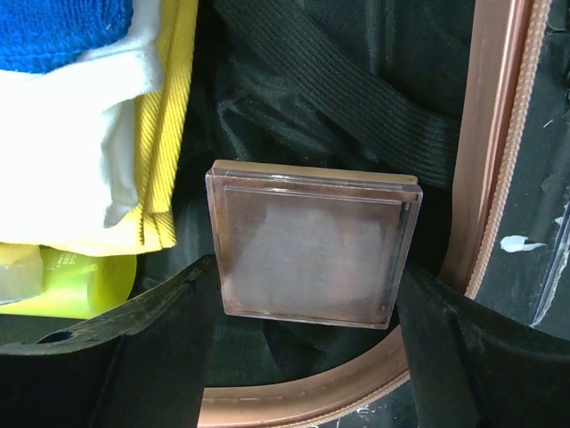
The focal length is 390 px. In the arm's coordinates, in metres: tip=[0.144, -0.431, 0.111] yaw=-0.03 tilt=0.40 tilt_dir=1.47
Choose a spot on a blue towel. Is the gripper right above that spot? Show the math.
Blue towel: at (26, 36)
Spot straight below the gripper: (308, 263)
Error right in the picture ≈ -0.067 m
Error up in the picture ≈ 0.081 m
Picture right, in the arm's axes = (cos(yaw), sin(yaw)) = (cos(-0.03), sin(-0.03)) = (1.000, -0.030)
Picture up, in the arm's axes = (-sin(yaw), cos(yaw)) = (0.030, 1.000)
Move = error right × picture right + error up × picture up = -0.067 × (1.000, -0.030) + 0.081 × (0.030, 1.000) = (-0.065, 0.083) m
Target = tip + move = (0.144, -0.431) + (-0.065, 0.083) = (0.079, -0.348) m
Length of the move = √((-0.065)² + 0.083²) = 0.105 m
Lined up (within 0.02 m)? 0.105 ≥ 0.02, so no
